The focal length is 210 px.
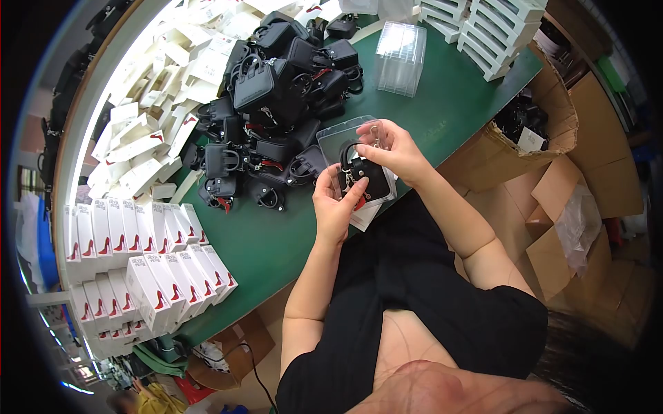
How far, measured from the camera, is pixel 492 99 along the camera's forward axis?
401mm

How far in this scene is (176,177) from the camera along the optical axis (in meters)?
0.553

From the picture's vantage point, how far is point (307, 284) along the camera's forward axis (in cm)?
35.2

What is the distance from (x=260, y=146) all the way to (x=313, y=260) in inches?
9.26

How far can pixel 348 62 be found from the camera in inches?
16.44

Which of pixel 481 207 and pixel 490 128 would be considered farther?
pixel 481 207

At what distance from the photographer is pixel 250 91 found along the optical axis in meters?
0.274

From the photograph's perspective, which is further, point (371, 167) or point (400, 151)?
point (371, 167)

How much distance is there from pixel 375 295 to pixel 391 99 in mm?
429

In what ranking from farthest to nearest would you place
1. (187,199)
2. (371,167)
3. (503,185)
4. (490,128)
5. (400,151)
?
(503,185)
(187,199)
(490,128)
(371,167)
(400,151)

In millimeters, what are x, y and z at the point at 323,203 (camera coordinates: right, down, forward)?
(-25, -8, 324)

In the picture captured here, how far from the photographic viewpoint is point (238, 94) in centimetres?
28.0

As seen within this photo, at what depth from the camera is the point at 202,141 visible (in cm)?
54.0

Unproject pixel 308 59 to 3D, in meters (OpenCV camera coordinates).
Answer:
(-0.063, -0.305, 0.353)

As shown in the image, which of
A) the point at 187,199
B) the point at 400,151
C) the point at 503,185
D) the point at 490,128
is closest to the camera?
the point at 400,151

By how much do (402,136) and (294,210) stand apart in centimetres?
29.5

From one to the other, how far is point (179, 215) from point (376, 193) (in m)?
0.515

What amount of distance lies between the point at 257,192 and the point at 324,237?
0.219 metres

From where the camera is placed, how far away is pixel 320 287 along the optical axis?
1.146 feet

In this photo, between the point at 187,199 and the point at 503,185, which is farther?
the point at 503,185

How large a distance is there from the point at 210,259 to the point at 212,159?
0.255 metres

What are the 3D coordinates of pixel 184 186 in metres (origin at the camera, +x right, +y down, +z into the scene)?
(-0.489, -0.068, 0.537)

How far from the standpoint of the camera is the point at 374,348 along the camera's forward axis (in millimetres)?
200
